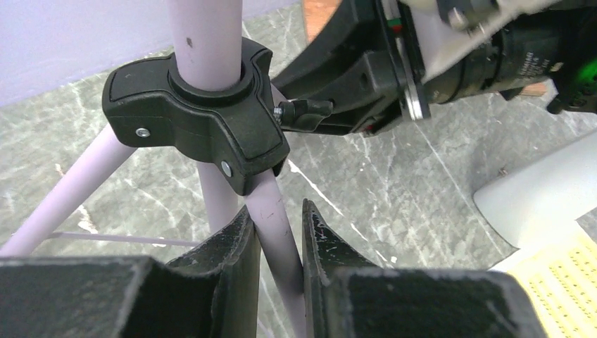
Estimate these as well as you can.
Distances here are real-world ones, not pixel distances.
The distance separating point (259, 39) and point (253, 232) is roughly 48.4 centimeters.
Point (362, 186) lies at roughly 39.6 centimeters from the camera.
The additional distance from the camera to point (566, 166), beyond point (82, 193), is 18.3 centimeters.
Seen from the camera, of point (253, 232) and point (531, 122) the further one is point (531, 122).
